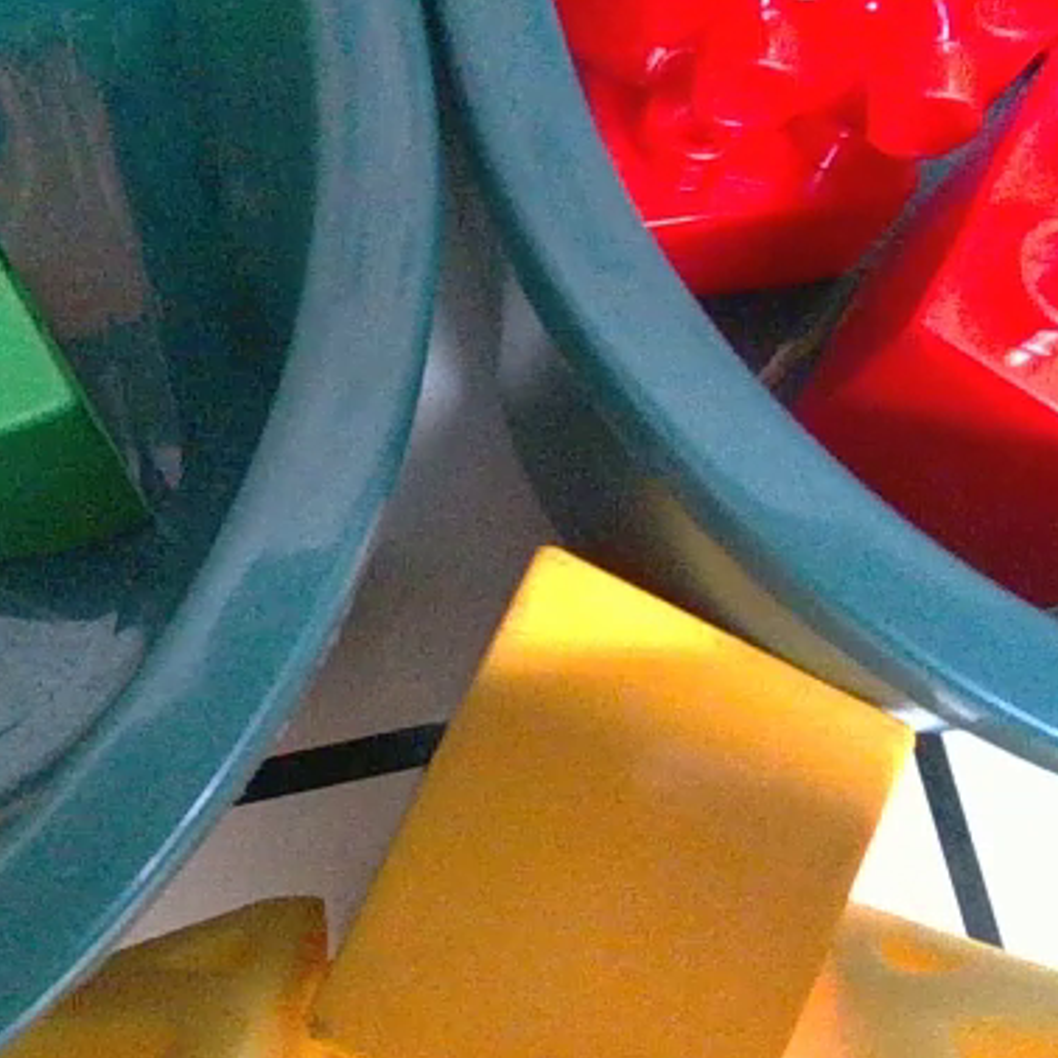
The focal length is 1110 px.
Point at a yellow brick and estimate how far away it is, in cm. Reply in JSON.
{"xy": [580, 964], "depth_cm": 7.4}
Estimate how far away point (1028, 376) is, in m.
0.08
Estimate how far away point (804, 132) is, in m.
0.10
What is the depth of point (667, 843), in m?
0.08
